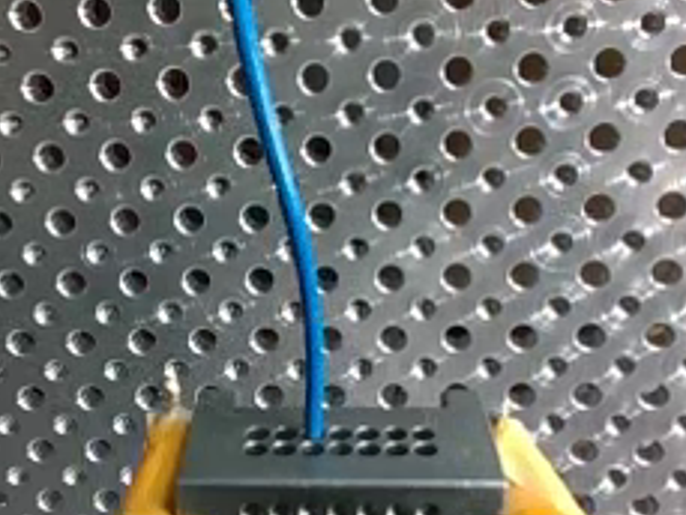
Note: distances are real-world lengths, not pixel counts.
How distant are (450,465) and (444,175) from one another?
15.0cm

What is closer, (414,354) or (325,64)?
(325,64)

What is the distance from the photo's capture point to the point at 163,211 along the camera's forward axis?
0.895 feet

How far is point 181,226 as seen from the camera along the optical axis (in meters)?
0.275

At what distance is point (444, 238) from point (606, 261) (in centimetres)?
4.8

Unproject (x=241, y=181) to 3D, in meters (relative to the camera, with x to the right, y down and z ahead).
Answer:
(-0.030, -0.023, 0.268)

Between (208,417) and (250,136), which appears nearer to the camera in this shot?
(208,417)

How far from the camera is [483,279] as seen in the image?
0.272 metres

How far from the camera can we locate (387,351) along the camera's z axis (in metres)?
0.282

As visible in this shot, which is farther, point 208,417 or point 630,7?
point 630,7

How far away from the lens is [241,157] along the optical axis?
26.9 centimetres

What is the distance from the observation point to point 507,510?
0.123m

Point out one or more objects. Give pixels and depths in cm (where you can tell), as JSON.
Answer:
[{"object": "connector", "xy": [343, 471], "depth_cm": 12.2}, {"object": "cable", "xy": [289, 205]}]

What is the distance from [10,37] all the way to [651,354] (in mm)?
210

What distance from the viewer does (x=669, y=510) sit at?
0.292 metres

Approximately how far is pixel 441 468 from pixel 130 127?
175 mm

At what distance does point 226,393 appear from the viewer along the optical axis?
29.1 cm

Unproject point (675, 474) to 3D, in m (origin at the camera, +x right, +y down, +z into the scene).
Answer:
(0.109, 0.071, 0.294)
